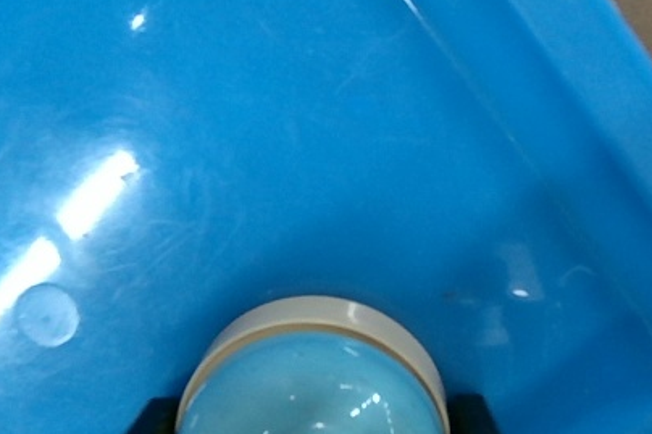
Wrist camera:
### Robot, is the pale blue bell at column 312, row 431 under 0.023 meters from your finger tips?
no

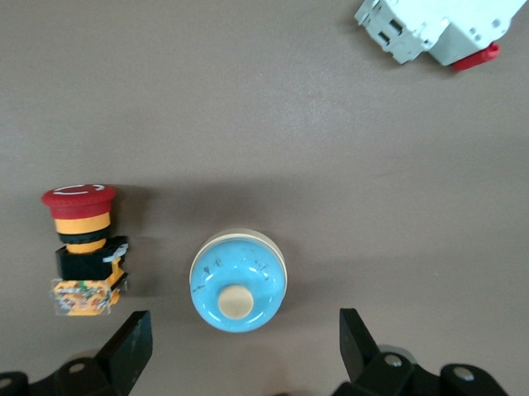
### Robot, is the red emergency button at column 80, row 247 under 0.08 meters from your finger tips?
no

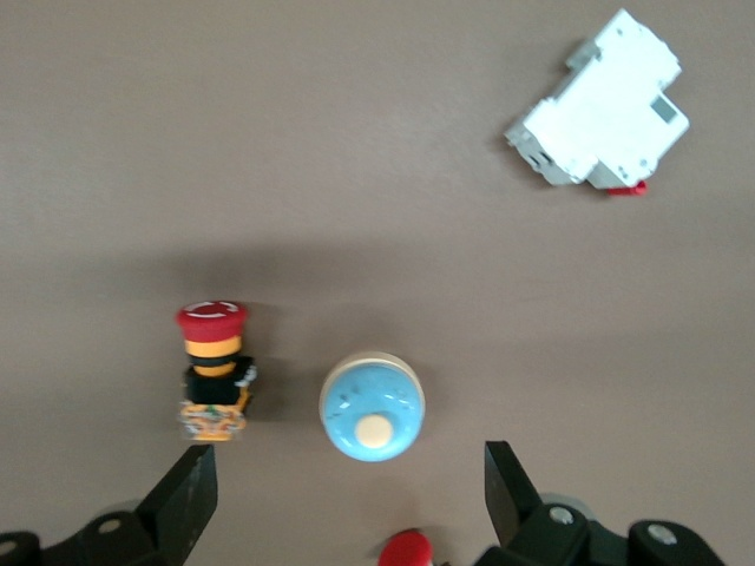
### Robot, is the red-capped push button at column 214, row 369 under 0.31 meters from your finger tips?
yes

